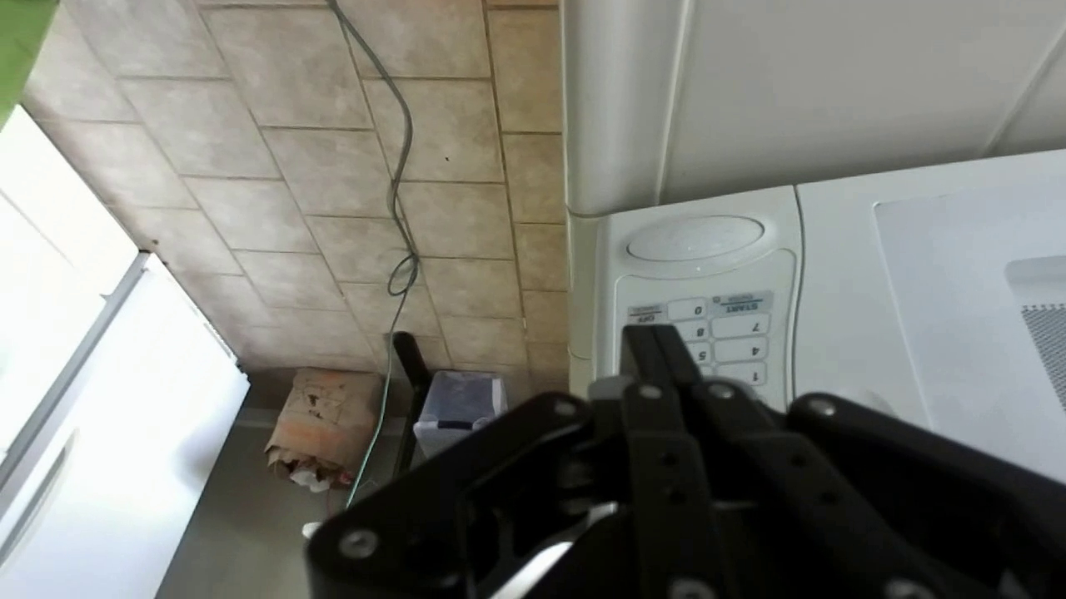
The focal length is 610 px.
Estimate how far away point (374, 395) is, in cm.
250.7
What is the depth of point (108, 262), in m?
1.89
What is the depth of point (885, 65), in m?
0.27
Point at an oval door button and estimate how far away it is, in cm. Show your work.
Location: (709, 235)
Edges: (629, 245), (762, 231)
Apparent span = sqrt((762 - 629)**2 + (245 - 231)**2) = 134 px
Actual span ~ 6.3 cm
Distance from the camera = focal length * actual span / apparent span = 610 * 6.3 / 134 = 28.7 cm
